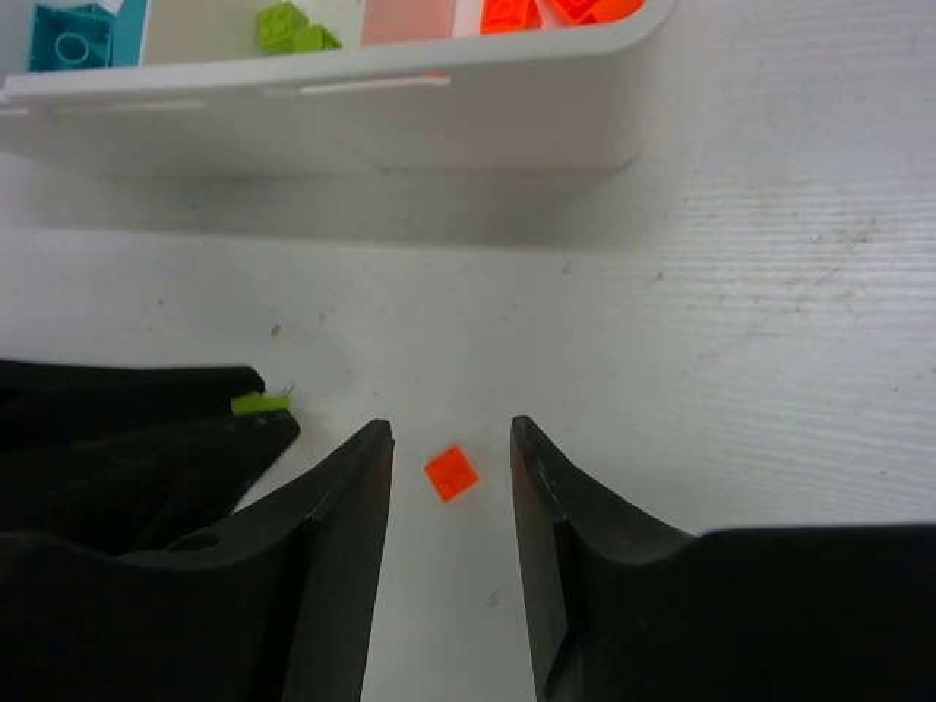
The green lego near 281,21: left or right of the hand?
left
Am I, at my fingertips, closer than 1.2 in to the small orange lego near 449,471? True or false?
false
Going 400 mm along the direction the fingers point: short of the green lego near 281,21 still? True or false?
false
